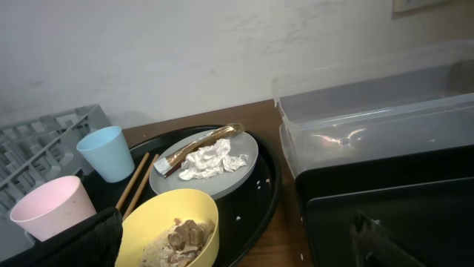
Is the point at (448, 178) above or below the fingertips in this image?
above
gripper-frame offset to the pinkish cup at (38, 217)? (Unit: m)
0.220m to the left / 0.126m down / 0.129m forward
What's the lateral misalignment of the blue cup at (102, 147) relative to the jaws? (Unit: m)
0.225m to the left
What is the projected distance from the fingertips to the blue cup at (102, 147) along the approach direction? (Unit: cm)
around 28.2cm
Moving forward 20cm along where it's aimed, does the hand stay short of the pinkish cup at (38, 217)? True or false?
false
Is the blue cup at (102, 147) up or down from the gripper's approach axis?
down
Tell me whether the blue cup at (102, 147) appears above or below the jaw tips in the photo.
above
